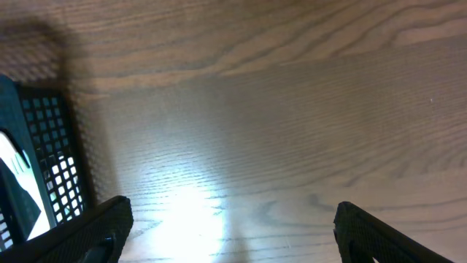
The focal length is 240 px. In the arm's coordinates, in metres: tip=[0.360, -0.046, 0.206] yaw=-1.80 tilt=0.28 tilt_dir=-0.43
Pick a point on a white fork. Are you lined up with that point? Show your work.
White fork: at (20, 168)
Going straight down, the gripper lands at: (222, 131)
Offset right in the image ≈ -0.255 m
Offset up in the image ≈ -0.044 m
Image right, in the arm's axes = (cos(yaw), sin(yaw)) = (cos(-1.80), sin(-1.80)) = (-0.227, -0.974)
Image up, in the arm's axes = (-sin(yaw), cos(yaw)) = (0.974, -0.227)
Move = offset right × image right + offset up × image up = -0.255 × (-0.227, -0.974) + (-0.044) × (0.974, -0.227) = (0.015, 0.258) m
Goal = tip + move = (0.360, -0.046) + (0.015, 0.258) = (0.375, 0.212) m
Length of the move = √(0.015² + 0.258²) = 0.258 m
Lined up (within 0.02 m)? 0.258 ≥ 0.02, so no
